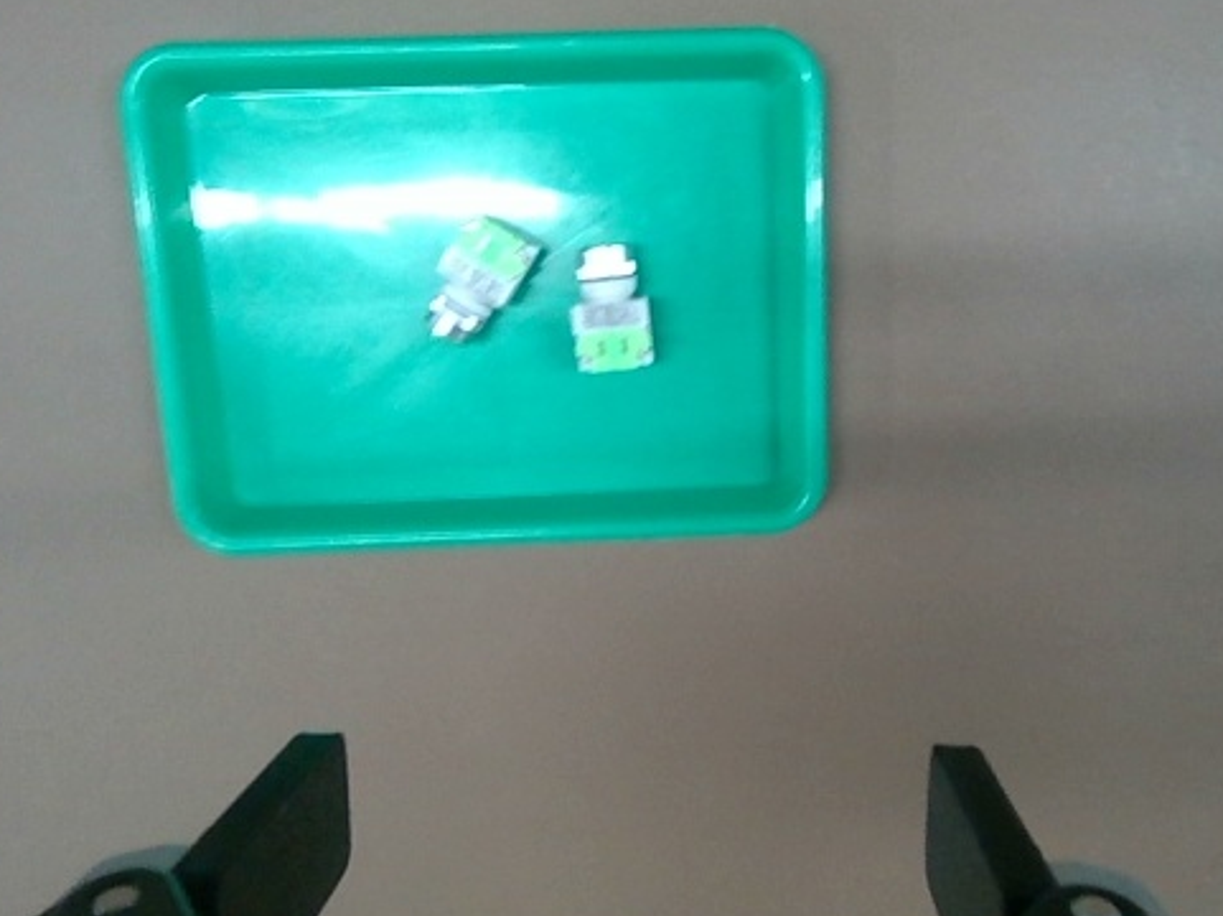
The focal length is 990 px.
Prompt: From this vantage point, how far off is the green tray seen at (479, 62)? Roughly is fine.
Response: ~19in.

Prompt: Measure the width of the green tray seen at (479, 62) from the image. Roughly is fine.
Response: ~13in.

